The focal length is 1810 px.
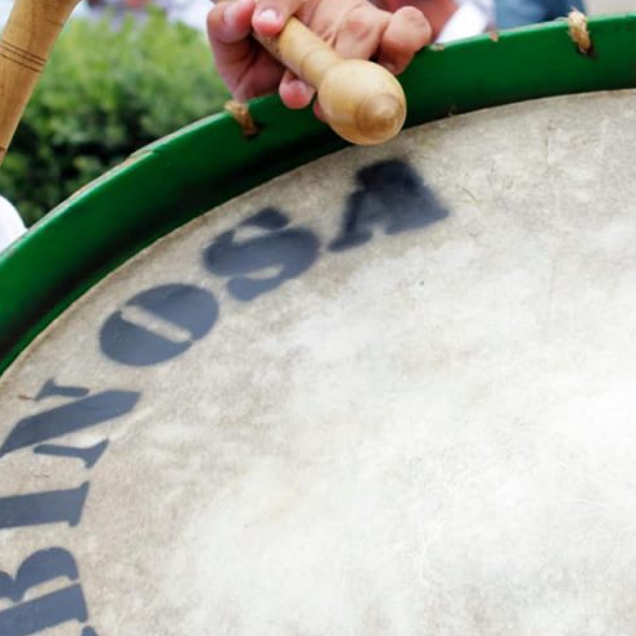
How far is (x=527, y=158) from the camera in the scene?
1.68 m

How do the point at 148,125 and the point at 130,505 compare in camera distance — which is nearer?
the point at 130,505

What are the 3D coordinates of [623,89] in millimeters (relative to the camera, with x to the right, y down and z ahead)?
(291, -217, 1712)

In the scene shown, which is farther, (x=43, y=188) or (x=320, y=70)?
(x=43, y=188)

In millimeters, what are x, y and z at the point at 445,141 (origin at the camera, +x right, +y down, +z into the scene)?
(122, -169, 1735)

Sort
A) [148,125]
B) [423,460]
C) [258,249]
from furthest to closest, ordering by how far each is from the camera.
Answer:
[148,125] → [258,249] → [423,460]

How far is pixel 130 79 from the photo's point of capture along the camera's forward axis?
13.2 ft

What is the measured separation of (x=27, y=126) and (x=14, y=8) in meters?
2.76

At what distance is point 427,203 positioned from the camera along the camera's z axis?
1.68 metres

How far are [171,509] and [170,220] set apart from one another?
0.38 meters

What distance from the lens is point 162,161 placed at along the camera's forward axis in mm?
1770

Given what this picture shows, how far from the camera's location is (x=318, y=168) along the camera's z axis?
1.78 metres

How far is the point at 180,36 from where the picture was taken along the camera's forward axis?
4.31m

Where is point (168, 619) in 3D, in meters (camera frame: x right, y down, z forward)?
(-0.12, 0.23, 1.41)

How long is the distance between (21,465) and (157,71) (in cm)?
253

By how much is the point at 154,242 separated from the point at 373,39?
29cm

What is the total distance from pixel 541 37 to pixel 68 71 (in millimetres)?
2480

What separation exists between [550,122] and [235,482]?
1.57 feet

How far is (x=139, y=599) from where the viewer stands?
1438mm

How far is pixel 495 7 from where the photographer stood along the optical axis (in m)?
5.26

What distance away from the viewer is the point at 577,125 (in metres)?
1.69

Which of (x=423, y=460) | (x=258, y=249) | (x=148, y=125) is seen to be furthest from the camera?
(x=148, y=125)

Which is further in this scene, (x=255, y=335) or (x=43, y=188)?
(x=43, y=188)
